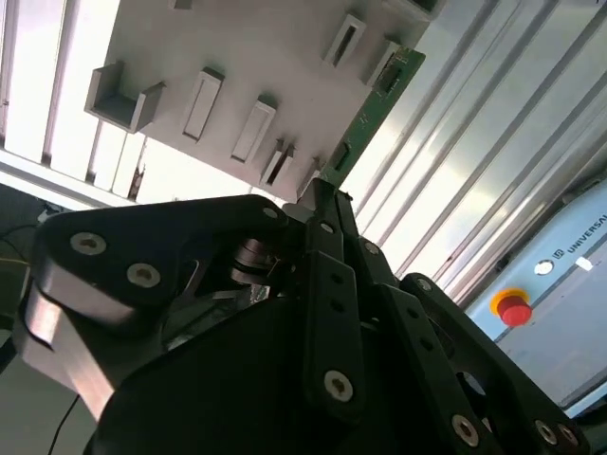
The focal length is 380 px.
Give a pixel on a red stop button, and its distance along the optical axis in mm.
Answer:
[513,311], 358 mm

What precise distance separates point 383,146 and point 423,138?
0.115ft

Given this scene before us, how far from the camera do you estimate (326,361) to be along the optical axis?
0.224 ft

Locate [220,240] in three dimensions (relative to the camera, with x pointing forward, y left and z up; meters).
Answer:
(0.101, 0.022, -0.004)

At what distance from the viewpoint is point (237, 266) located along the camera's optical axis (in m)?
0.112

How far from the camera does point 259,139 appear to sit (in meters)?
0.311

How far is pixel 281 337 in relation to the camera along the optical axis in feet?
0.260

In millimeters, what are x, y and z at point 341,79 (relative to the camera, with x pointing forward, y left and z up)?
(296, -31, 115)

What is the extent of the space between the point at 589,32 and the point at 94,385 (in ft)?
1.250

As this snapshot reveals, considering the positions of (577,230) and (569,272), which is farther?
(569,272)

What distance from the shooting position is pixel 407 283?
12.3 cm

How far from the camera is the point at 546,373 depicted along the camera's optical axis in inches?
17.09

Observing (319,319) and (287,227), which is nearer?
(319,319)

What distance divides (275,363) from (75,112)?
1.085 feet

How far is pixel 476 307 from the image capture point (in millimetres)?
388

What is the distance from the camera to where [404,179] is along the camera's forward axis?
1.140 ft

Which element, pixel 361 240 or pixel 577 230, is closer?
pixel 361 240

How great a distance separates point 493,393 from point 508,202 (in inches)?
12.17
